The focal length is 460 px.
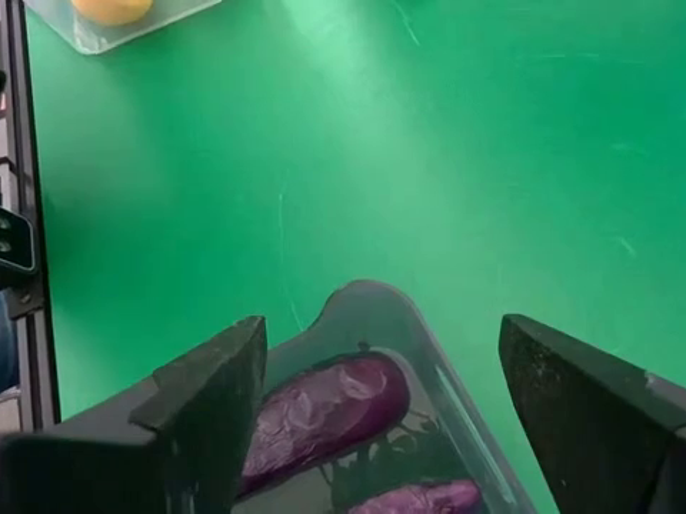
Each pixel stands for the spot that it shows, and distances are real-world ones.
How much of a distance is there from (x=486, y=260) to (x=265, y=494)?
0.176 meters

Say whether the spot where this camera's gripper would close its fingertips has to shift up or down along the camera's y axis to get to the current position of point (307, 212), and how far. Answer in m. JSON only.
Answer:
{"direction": "up", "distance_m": 0.048}

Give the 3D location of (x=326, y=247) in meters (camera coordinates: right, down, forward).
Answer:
(-0.010, -0.006, 0.293)

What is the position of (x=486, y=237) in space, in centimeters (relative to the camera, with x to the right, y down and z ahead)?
(8.4, -1.1, 27.2)

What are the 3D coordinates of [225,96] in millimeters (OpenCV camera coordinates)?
(-93, -127, 367)

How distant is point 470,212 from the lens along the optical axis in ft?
0.922

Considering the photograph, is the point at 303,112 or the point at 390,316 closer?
the point at 390,316

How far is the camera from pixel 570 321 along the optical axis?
0.243 meters

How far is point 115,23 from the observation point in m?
0.402

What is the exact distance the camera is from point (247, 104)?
1.175ft

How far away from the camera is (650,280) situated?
0.242 meters

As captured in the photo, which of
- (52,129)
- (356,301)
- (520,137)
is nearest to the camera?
(356,301)

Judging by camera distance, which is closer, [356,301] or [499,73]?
[356,301]

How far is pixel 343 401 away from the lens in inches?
8.94

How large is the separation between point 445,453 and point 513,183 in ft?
0.527

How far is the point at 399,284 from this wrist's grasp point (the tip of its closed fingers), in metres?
0.165

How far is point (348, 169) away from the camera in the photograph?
1.029ft

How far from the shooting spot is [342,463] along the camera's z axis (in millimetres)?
243

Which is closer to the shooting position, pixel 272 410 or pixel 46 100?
pixel 272 410

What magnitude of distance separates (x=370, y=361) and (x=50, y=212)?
28.4 centimetres

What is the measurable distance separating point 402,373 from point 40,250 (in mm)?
284

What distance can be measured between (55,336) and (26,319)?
0.028 m

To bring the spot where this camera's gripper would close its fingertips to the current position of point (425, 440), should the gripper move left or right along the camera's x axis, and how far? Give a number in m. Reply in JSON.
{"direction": "right", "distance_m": 0.030}

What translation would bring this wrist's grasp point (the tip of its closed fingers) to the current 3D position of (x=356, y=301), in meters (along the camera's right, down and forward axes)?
(-0.007, 0.000, 0.085)

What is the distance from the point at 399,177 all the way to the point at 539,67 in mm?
124

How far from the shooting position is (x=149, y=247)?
0.325 metres

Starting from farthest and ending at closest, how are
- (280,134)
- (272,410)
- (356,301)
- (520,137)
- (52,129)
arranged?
(52,129)
(280,134)
(520,137)
(272,410)
(356,301)
